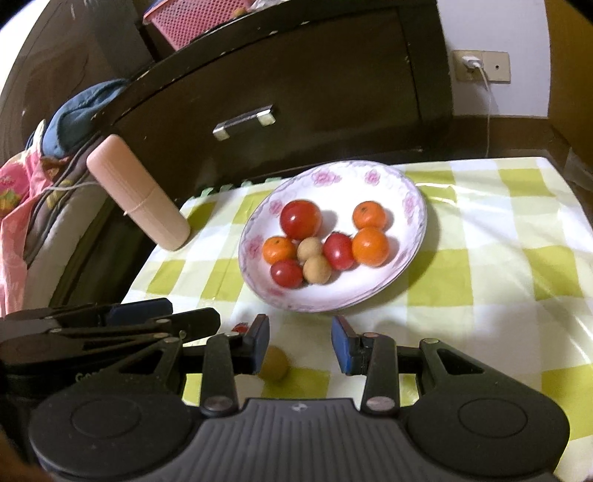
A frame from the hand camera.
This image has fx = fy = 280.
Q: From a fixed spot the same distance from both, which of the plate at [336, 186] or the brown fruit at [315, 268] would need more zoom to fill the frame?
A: the brown fruit
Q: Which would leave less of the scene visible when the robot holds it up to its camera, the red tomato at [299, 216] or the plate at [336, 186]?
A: the plate
